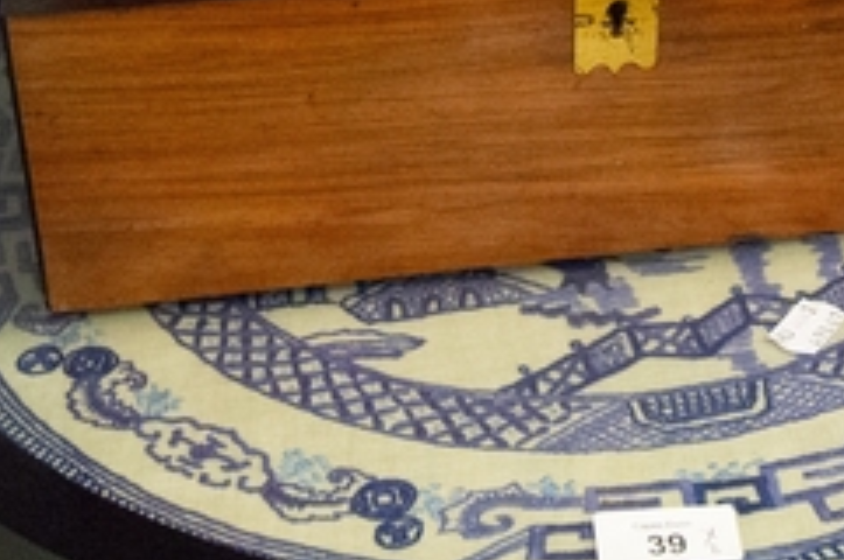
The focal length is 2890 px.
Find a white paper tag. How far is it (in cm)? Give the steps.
Position in the image: (667, 537)
Edges: (593, 537), (737, 533)
Span in pixels = sqrt((737 - 593)**2 + (537 - 533)**2) = 144 px
Physical span ~ 4.0 cm
Depth = focal length * physical span / span in pixels = 2890 * 4.0 / 144 = 80.3 cm
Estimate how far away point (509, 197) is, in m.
0.880
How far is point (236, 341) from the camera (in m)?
0.878
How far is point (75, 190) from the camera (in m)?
0.845
